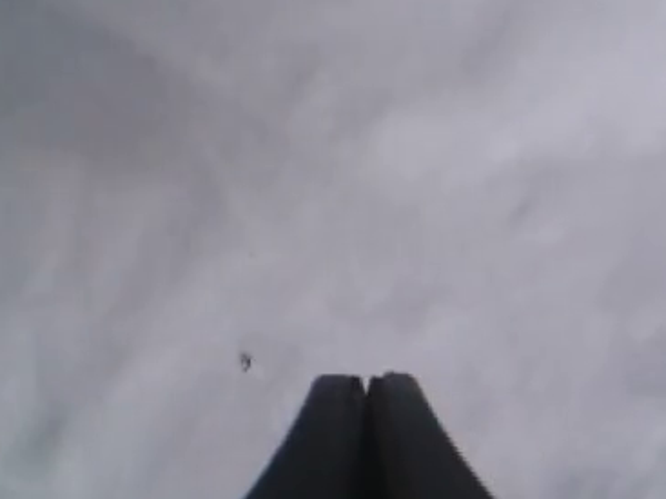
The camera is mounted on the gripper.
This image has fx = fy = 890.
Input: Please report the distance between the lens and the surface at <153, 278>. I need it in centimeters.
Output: Approx. 19.5 cm
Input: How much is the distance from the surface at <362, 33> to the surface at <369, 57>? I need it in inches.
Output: Approx. 0.2 in
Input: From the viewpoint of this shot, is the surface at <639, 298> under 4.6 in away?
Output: Nope
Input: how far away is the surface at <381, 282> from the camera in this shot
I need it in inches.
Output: Approx. 7.1 in
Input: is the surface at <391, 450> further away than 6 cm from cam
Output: Yep
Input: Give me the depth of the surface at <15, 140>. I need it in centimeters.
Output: Approx. 20.7 cm
